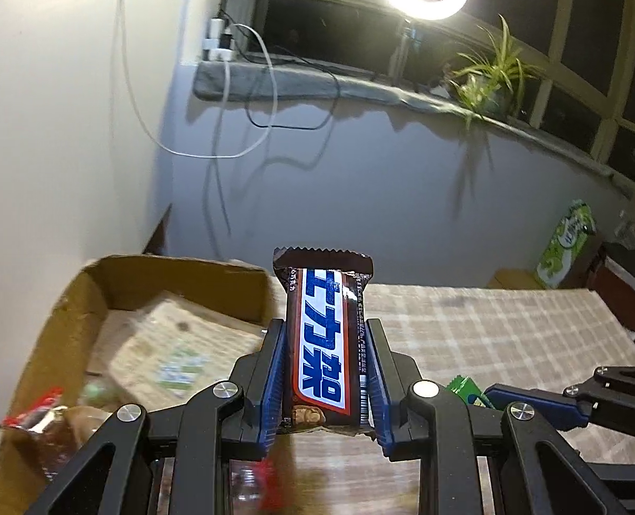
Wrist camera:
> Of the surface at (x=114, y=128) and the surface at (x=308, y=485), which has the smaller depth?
That's the surface at (x=308, y=485).
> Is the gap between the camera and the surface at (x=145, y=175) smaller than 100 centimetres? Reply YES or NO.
YES.
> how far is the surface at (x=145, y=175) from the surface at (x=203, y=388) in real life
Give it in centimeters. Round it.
About 47 centimetres, straight-line.
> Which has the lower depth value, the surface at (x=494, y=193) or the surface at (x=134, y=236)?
The closer one is the surface at (x=134, y=236).
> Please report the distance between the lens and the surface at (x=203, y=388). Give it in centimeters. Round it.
16 centimetres, roughly.
